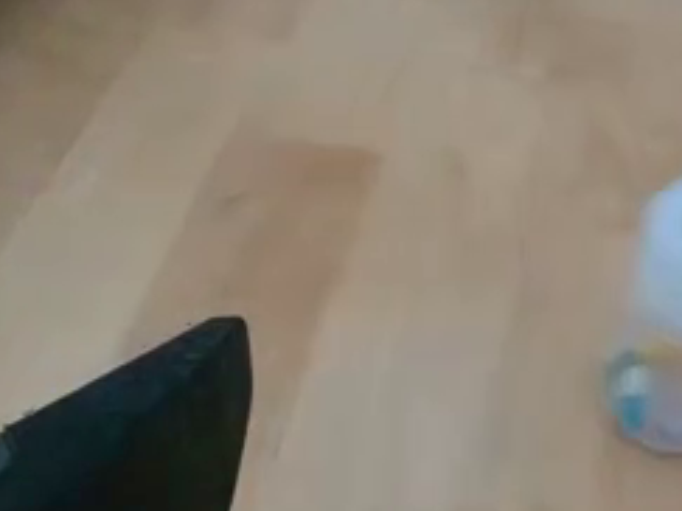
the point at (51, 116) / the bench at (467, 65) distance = 136 millimeters
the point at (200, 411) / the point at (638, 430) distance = 139 millimeters
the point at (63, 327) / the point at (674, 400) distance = 151 millimeters
